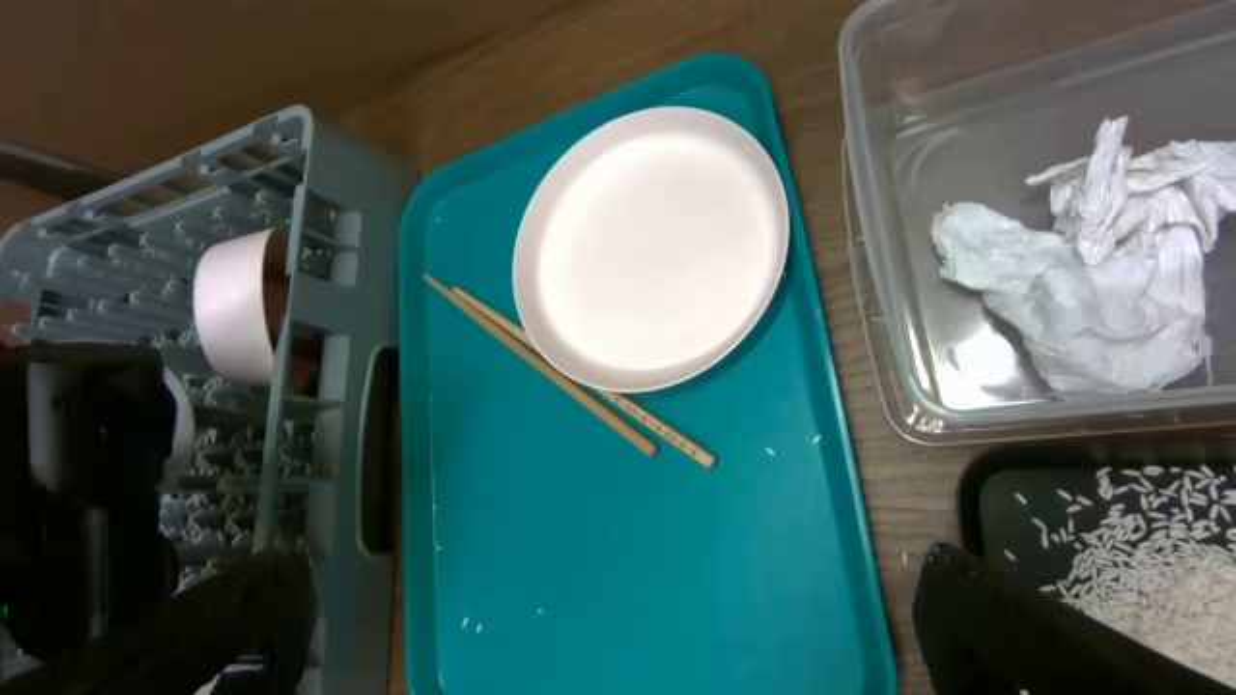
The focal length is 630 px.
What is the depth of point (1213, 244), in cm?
26.1
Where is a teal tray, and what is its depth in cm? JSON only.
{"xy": [624, 572], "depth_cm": 37.2}
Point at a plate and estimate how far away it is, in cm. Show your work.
Location: (653, 228)
Opposite edges: (545, 355), (756, 144)
Span in pixels = sqrt((756 - 545)^2 + (355 - 144)^2) = 298 px
Physical span: about 18.5 cm
Depth = focal length * physical span / span in pixels = 630 * 18.5 / 298 = 39.1 cm
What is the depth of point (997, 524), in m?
0.293
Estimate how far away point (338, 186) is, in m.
0.464
